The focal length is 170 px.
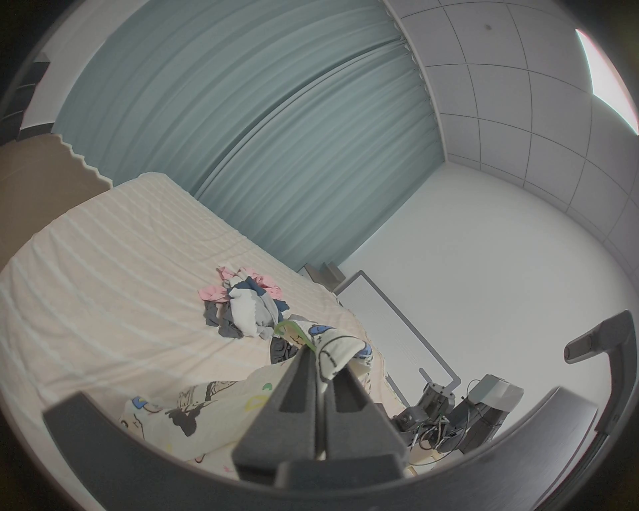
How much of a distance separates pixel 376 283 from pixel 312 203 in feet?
3.498

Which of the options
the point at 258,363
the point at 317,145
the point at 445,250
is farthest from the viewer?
the point at 445,250

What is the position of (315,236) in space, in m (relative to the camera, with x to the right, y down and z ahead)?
(-0.038, -0.210, 1.831)

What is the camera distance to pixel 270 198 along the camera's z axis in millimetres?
1408

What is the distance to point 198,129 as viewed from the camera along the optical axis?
879 mm

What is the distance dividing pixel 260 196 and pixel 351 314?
1298 mm

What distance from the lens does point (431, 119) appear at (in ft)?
5.087

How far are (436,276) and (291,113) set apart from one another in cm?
188.3

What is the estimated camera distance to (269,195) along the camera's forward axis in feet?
4.560

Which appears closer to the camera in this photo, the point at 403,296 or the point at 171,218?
the point at 171,218

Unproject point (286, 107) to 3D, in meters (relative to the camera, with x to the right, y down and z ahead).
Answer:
(-0.240, -1.097, 1.022)

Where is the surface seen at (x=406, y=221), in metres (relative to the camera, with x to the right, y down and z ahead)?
(1.076, -0.418, 1.960)

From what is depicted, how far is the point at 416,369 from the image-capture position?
1.105 metres

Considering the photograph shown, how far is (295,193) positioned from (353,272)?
113.7cm

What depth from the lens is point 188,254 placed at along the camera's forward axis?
1.923 feet

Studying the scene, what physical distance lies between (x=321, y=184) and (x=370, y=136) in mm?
697

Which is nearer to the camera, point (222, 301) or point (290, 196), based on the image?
point (222, 301)

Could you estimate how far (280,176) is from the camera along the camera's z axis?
1341 mm

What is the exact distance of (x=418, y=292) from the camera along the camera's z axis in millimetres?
1472

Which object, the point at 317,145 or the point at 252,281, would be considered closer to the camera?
the point at 252,281

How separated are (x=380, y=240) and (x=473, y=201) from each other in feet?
4.017

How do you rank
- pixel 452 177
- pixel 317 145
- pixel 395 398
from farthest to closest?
1. pixel 452 177
2. pixel 317 145
3. pixel 395 398

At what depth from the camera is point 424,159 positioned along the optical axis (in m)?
1.857
